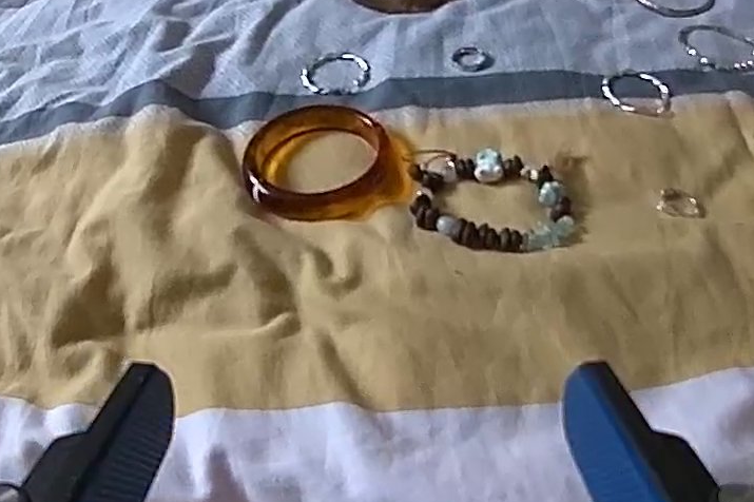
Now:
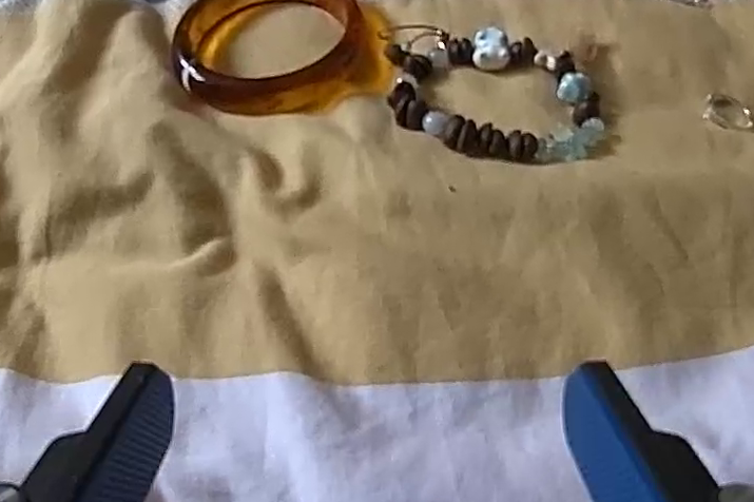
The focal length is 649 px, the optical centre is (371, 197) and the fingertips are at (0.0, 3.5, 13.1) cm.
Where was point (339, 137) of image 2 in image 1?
[374, 237]
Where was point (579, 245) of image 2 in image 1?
[551, 310]
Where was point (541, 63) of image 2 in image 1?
[526, 176]
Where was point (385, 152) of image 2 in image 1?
[409, 247]
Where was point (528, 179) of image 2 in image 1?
[514, 264]
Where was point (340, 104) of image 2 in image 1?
[374, 212]
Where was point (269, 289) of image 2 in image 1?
[326, 347]
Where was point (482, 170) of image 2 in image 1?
[480, 258]
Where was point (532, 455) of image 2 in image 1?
[516, 456]
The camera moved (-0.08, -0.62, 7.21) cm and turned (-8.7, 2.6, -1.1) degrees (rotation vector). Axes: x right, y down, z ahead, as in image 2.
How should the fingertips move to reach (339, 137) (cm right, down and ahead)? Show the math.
Match in image 1: (374, 237)
Lens distortion: small
Without the rotation = (374, 237) rotated by (8.7, -2.6, 1.1) degrees = (345, 138)
Disparity in x = 345 - 339 = 6 px, too small to triangulate
Estimated depth: about 20.9 cm
Right of the camera = (x - centre x) * depth / focal length = (339 - 371) * 20.9 / 649 = -1.0 cm
Down from the camera = (y - centre y) * depth / focal length = (137 - 197) * 20.9 / 649 = -1.9 cm
From the fingertips = (right, down, depth) - fingertips = (-1.0, -1.9, 20.9) - (0.0, 3.5, 13.1) = (-1.0, -5.4, 7.8) cm
If I closed now, would that point be between the fingertips? no
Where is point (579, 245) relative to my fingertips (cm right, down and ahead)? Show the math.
Match in image 1: (551, 310)
Lens distortion: small
Without the rotation = (551, 310) rotated by (8.7, -2.6, 1.1) degrees = (516, 213)
Disparity in x = 516 - 579 = -63 px
Pixels from centre = 516 - 371 = 145 px
Depth = (focal length * move right - pixels from centre * move ahead) / disparity = (649 * (-0.08) - 145 * 7.21) / (-63) = (-51.92 - 1045.45) / (-63) = -1097.37 / (-63) = 17.4 cm
Right of the camera: about 5.8 cm
Down from the camera: about 1.3 cm
From the fingertips = (right, down, depth) - fingertips = (5.8, 1.3, 17.4) - (0.0, 3.5, 13.1) = (5.8, -2.2, 4.3) cm
If I closed now, would that point be between the fingertips? no
